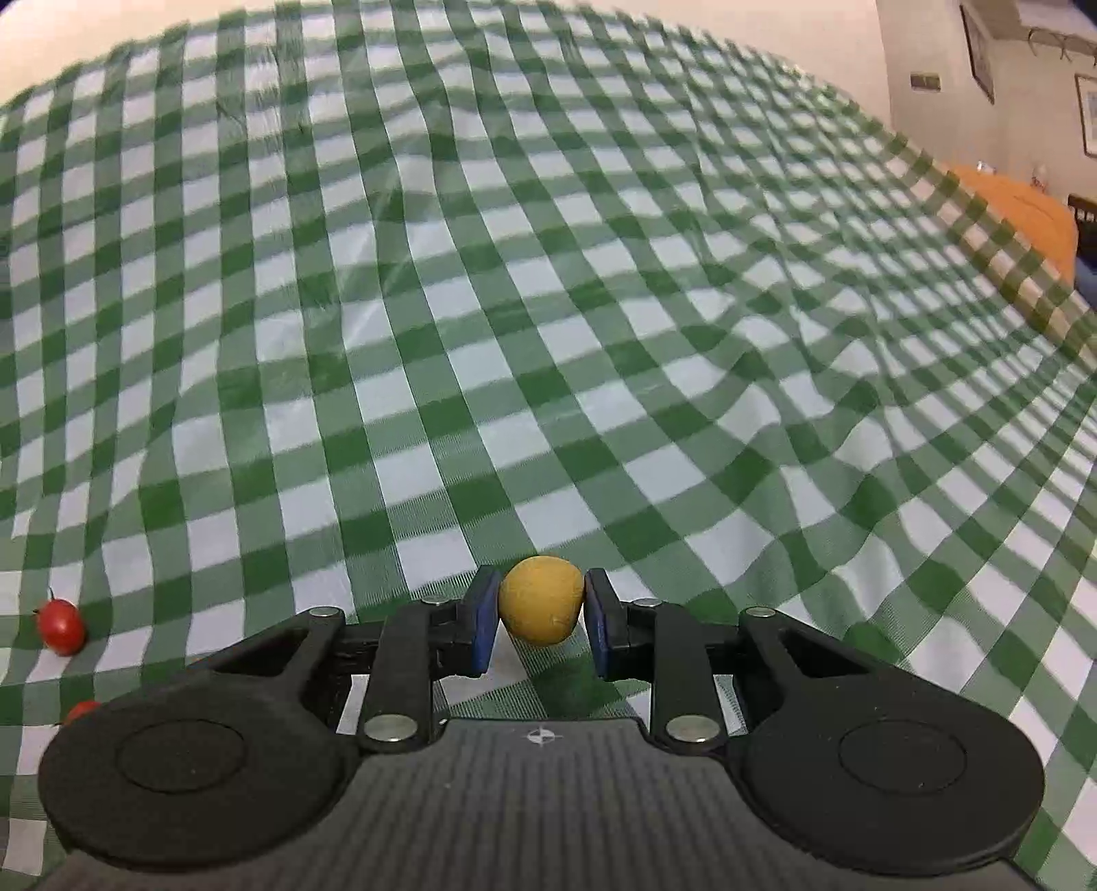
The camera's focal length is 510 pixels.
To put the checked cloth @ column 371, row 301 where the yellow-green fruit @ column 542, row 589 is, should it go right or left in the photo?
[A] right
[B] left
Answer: [A]
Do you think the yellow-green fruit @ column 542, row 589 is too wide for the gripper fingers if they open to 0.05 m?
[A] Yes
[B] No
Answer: [B]
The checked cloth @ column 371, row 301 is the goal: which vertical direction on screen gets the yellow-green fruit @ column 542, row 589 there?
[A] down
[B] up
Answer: [B]
